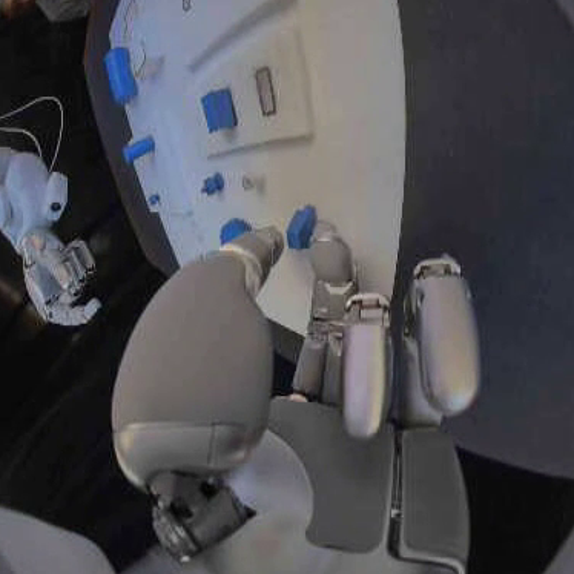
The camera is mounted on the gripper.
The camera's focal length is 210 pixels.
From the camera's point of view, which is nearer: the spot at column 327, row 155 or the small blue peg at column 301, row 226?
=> spot at column 327, row 155
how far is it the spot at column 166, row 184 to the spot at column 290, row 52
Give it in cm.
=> 23.3
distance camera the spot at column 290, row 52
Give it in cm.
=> 8.7
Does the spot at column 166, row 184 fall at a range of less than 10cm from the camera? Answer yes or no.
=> No.
